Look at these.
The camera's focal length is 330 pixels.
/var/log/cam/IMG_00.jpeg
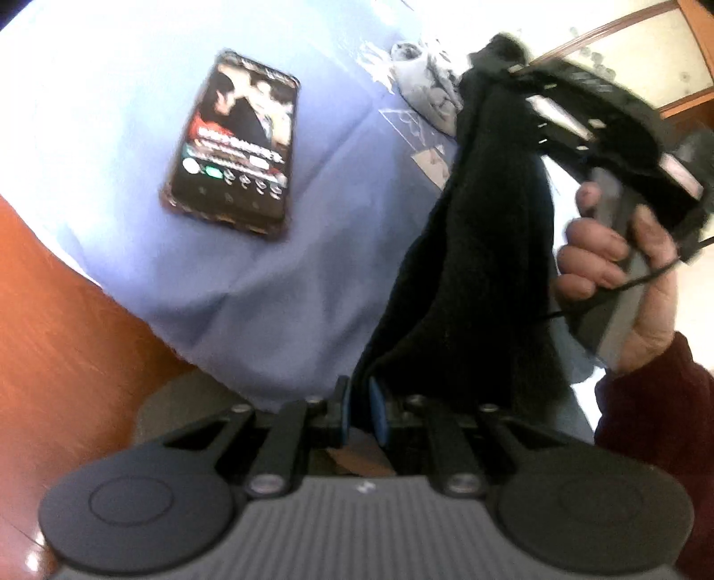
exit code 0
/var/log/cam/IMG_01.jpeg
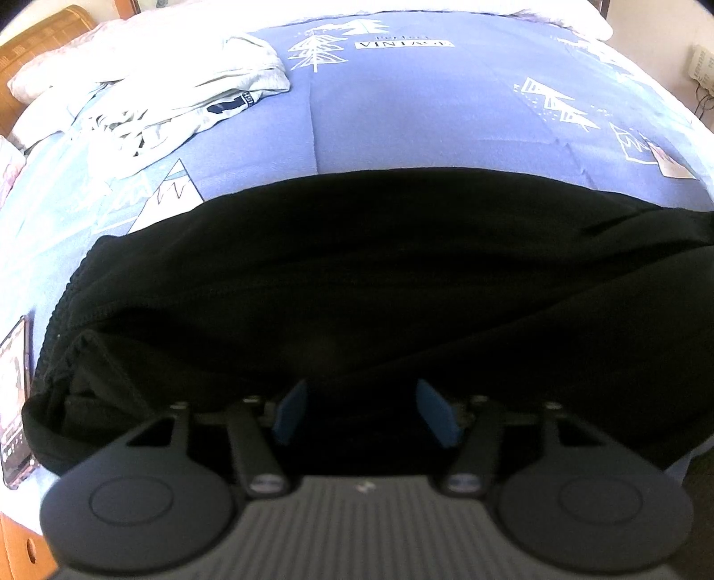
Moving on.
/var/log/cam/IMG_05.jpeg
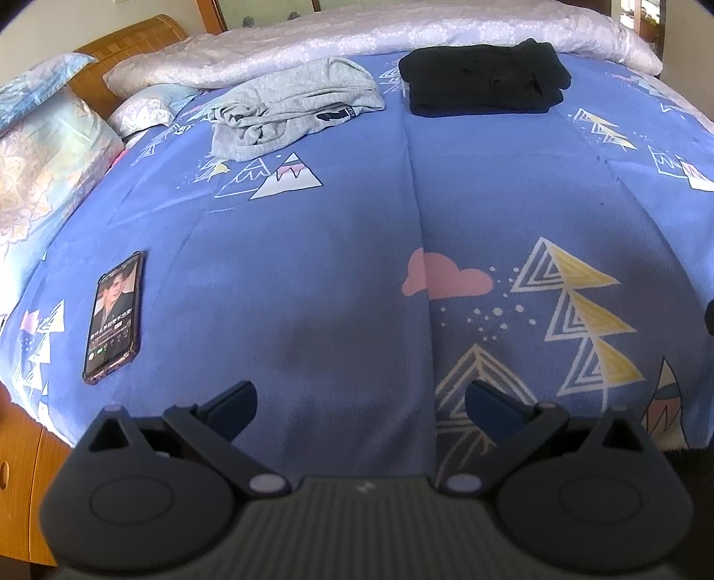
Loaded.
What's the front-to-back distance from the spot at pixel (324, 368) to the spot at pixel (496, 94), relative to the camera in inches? Just about 6.1 inches.
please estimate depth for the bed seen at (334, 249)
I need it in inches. About 10.6 inches from the camera.
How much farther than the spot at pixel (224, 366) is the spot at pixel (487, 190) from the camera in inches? by 2.7 inches
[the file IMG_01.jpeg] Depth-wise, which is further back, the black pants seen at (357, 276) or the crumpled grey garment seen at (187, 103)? The crumpled grey garment.
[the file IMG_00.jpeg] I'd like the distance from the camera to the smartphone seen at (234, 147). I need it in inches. Depth: 6.9 inches.
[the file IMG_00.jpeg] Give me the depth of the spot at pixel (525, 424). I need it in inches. 3.3 inches, roughly.
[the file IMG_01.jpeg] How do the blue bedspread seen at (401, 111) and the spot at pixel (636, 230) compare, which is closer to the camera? I'd say the spot at pixel (636, 230).
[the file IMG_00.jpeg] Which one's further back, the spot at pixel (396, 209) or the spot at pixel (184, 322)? My answer is the spot at pixel (396, 209).
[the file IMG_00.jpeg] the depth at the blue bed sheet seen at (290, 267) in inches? The camera is 7.5 inches from the blue bed sheet seen at (290, 267).
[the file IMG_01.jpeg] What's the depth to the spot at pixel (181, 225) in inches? Around 5.8 inches.
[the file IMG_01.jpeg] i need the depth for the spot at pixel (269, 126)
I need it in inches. Depth: 11.6 inches.
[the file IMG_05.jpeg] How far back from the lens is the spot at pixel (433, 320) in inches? That's 8.3 inches.
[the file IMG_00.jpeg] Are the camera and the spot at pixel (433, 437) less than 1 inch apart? No
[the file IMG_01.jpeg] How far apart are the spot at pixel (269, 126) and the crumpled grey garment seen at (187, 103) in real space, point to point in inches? roughly 4.3 inches
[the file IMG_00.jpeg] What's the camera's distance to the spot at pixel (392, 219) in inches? The depth is 10.8 inches.
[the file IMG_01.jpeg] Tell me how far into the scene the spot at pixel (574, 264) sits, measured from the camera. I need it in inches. The camera is 5.8 inches from the spot at pixel (574, 264).
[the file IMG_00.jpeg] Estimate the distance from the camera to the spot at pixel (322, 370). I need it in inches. Depth: 7.4 inches.
